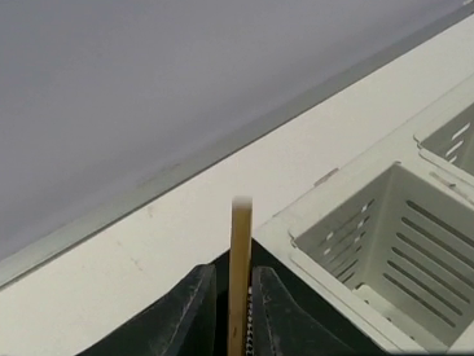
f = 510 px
### What's the lateral misalignment of the white organizer at x=443, y=237 relative to the jaws?
Right: 10.0 centimetres.

### Say the depth of the white organizer at x=443, y=237.
25.2 centimetres.

